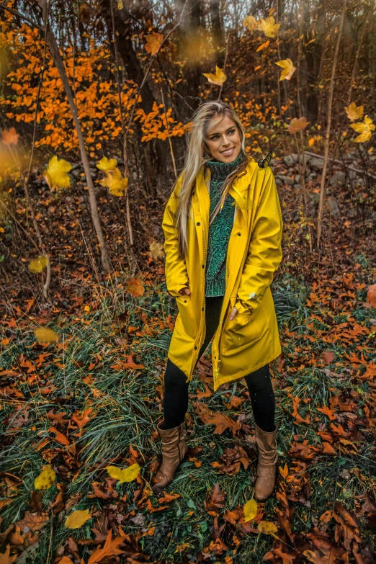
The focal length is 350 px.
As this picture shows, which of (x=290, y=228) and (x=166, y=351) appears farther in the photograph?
(x=290, y=228)

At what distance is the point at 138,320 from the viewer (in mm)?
3408

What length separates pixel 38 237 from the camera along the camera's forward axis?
3770 millimetres

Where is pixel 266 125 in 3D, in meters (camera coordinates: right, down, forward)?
(2.21, -4.38, 9.74)

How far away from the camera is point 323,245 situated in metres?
4.27

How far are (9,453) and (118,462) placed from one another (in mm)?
728

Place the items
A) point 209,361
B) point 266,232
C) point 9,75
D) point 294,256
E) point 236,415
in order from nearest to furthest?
point 266,232 → point 236,415 → point 209,361 → point 294,256 → point 9,75

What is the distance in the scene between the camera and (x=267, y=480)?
6.32 feet

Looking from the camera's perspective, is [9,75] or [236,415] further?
[9,75]

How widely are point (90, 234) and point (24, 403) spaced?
2470mm

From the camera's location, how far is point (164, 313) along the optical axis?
137 inches

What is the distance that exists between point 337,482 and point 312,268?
2520mm

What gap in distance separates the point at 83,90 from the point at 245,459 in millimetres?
6639

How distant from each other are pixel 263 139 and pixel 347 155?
235cm

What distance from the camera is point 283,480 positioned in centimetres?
199

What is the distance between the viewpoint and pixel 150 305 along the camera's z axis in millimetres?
3580

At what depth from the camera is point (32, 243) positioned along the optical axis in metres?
4.50

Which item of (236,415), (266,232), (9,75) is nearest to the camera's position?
(266,232)

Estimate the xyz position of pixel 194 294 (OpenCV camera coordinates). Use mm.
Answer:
(32, 64, 1806)

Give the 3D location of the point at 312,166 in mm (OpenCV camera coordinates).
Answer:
(2599, -2410, 7277)

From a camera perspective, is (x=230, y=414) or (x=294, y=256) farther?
(x=294, y=256)

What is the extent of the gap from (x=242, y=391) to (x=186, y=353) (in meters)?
1.03

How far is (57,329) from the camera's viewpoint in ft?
10.9
